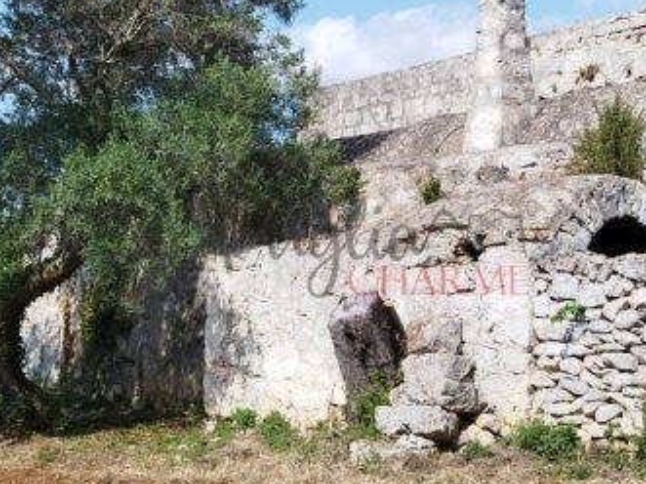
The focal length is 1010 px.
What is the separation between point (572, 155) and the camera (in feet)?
42.8

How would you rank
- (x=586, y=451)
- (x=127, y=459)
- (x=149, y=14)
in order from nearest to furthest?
(x=586, y=451) → (x=127, y=459) → (x=149, y=14)

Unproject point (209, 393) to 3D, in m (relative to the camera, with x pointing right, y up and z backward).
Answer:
(-1.57, -2.11, -14.09)

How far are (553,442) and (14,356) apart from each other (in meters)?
8.51

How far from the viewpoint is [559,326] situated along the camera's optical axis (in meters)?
9.55

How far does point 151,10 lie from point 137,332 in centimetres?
562

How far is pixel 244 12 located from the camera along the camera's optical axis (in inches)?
593

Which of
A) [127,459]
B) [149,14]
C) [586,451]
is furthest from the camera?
[149,14]

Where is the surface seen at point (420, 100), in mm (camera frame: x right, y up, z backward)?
(1817, 2624, -18636)

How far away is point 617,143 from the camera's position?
11.9 m

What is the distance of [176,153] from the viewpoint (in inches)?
504

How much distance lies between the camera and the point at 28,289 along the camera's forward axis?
13.9m

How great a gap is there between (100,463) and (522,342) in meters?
5.19

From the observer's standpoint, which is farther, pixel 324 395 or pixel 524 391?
pixel 324 395

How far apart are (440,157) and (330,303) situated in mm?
4051

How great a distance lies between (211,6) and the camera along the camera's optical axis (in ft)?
49.4

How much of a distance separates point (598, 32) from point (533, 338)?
29.1ft

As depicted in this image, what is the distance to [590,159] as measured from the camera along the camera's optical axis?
474 inches

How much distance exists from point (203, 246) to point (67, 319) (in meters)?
4.74

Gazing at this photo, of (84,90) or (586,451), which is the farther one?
(84,90)

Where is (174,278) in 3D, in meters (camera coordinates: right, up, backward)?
(-2.36, -0.58, -16.22)

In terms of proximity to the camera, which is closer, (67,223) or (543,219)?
(543,219)

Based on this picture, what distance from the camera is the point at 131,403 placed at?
16.9m
